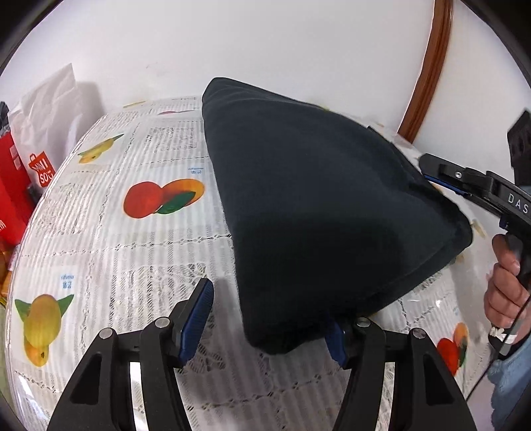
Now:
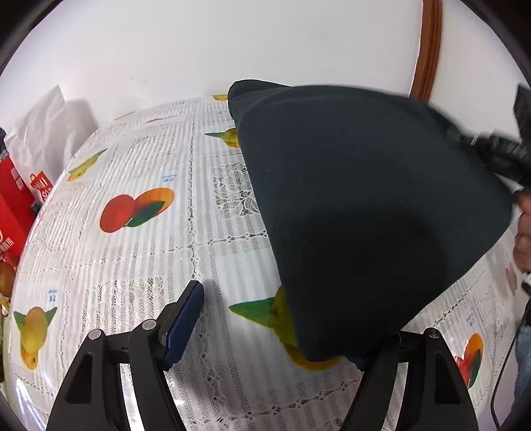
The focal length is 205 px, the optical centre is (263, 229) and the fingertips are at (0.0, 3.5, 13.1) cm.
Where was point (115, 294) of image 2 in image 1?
[152, 279]
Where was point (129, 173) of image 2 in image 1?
[151, 161]
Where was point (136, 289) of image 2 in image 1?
[176, 274]
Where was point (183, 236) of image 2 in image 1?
[220, 225]
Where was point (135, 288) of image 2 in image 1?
[175, 273]
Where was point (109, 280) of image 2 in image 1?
[142, 265]
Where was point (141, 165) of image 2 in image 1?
[163, 155]
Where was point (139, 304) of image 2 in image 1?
[181, 289]
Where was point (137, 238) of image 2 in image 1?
[171, 225]
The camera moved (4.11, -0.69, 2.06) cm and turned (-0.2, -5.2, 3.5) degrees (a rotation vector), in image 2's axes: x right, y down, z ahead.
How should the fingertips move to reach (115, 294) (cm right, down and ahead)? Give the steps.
In image 1: (152, 279)
Lens distortion: too large to triangulate
Depth by eye ≈ 11.5 cm
Right of the camera ≈ -10.7 cm
Down from the camera ≈ 4.7 cm
From the fingertips = (right, down, depth) - fingertips = (-10.7, 4.7, 11.5) - (0.0, 3.5, 13.1) = (-10.7, 1.2, -1.6) cm
Is that point where the fingertips would close? no
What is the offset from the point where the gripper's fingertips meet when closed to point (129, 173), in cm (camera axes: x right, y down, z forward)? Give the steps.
In image 1: (151, 161)
Lens distortion: too large to triangulate
Depth by eye ≈ 20.2 cm
Right of the camera ≈ -16.2 cm
Down from the camera ≈ -6.7 cm
From the fingertips = (right, down, depth) - fingertips = (-16.2, -6.7, 20.2) - (0.0, 3.5, 13.1) = (-16.2, -10.2, 7.1) cm
Is that point where the fingertips would close? no
